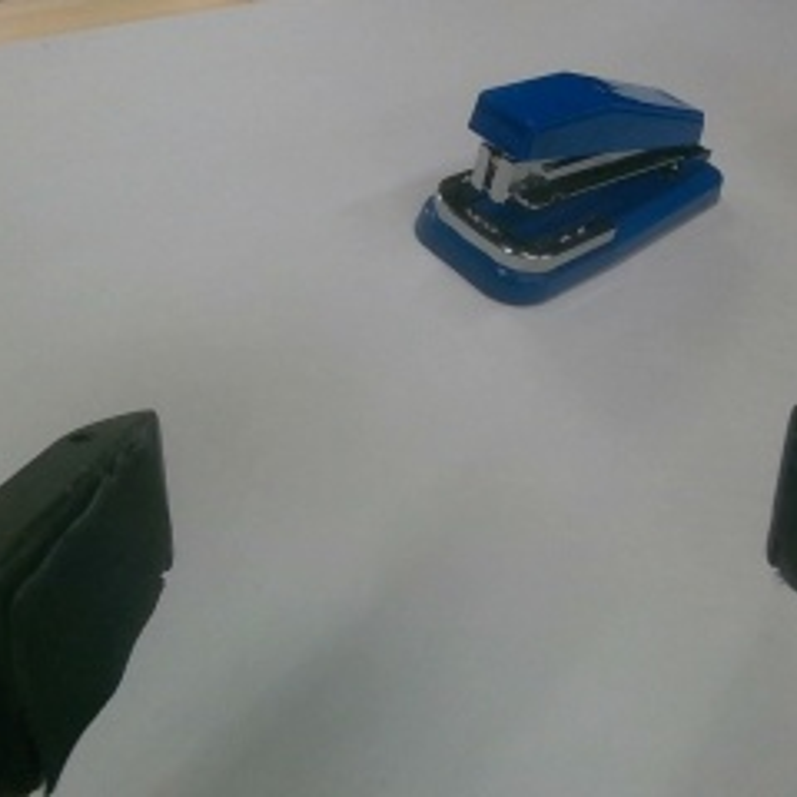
1. How far does the blue stapler near <592, 174> lie from the point of view of this shot in mm?
253
2. The blue stapler near <592, 174> — how wide is it in reality in mm?
69
